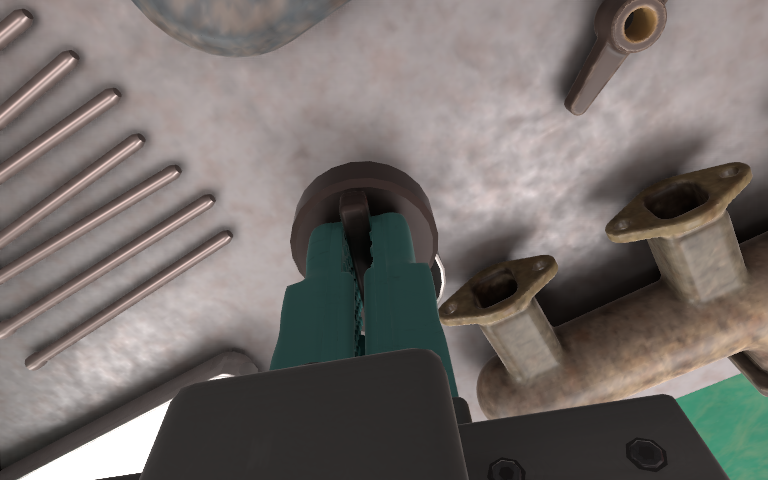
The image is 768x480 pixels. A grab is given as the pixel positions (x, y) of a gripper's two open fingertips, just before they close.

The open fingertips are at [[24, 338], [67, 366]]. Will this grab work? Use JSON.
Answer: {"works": false, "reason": "off_balance"}

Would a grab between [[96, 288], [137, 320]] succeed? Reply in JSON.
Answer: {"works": true}

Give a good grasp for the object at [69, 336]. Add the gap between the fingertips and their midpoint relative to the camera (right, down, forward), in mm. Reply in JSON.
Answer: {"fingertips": [[108, 285], [143, 313]], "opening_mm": 32, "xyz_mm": [-183, 42, 353]}

